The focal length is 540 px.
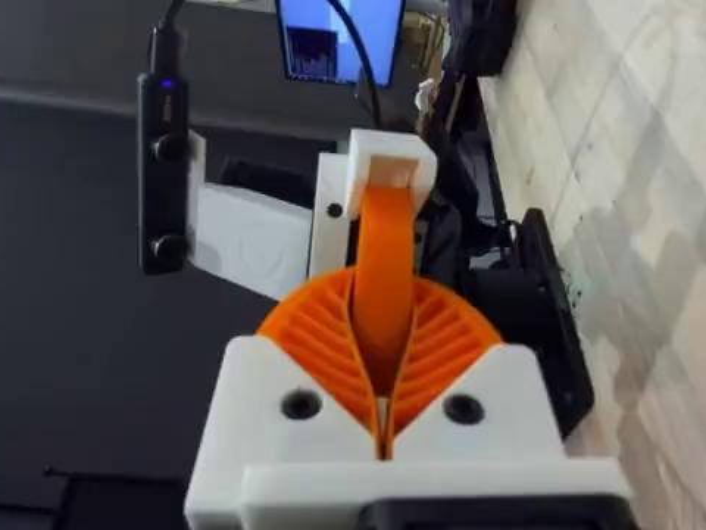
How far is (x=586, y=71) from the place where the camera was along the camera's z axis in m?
0.426

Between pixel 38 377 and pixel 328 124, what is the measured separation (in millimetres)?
2317

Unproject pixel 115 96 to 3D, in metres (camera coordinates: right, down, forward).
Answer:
(-1.499, -1.067, 3.416)

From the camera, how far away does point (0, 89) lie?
3429mm

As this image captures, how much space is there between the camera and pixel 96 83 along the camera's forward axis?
3.351 metres

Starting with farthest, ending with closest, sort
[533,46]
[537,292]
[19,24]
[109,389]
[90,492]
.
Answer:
[19,24], [109,389], [90,492], [533,46], [537,292]

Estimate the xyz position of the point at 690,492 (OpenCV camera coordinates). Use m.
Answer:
(0.162, 0.109, 0.257)

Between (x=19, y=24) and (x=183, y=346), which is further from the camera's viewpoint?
(x=19, y=24)

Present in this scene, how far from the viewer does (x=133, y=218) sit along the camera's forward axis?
2.945 meters

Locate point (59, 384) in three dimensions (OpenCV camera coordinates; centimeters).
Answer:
(-123.9, 50.7, 231.0)

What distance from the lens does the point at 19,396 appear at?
2.266m

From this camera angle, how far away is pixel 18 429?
2.179m

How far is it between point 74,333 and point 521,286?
2494 mm

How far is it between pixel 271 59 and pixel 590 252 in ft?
10.573

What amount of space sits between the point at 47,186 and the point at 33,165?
211mm

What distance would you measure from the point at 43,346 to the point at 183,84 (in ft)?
8.170

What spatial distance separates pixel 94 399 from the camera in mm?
2276

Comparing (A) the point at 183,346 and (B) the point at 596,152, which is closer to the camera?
(B) the point at 596,152

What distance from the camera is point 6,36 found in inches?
124.58

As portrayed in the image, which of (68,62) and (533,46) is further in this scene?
(68,62)

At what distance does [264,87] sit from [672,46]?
11.124 feet

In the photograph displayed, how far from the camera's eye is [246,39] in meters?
3.166

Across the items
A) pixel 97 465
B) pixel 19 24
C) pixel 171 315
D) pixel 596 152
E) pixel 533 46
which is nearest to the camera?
pixel 596 152
